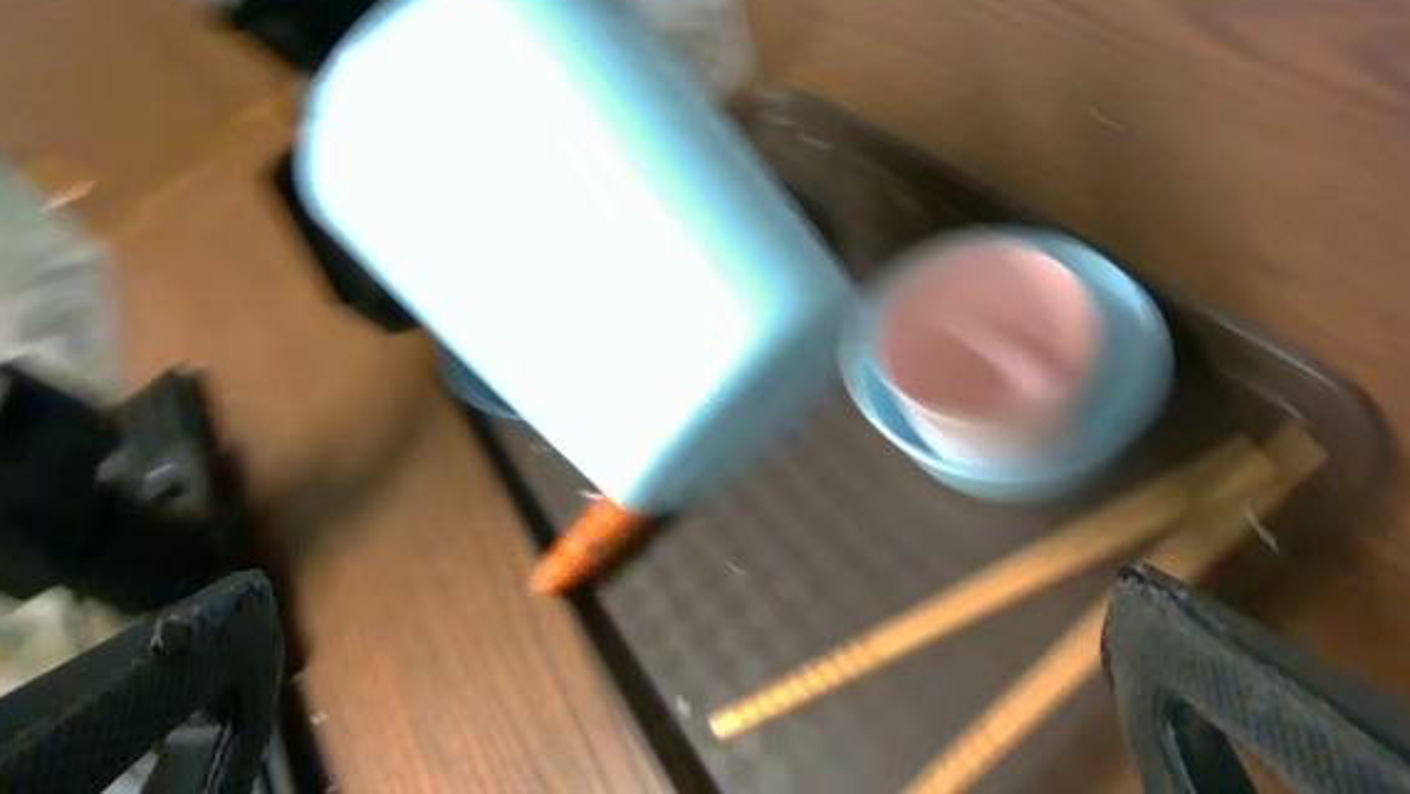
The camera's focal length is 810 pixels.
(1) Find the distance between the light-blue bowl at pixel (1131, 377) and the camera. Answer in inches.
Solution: 12.0 inches.
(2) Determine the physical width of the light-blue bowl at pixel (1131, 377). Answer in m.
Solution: 0.105 metres.
